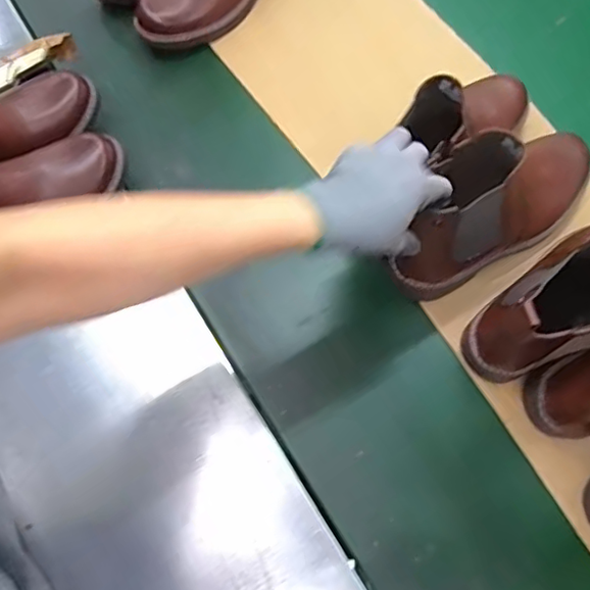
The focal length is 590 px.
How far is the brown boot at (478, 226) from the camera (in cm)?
56.9
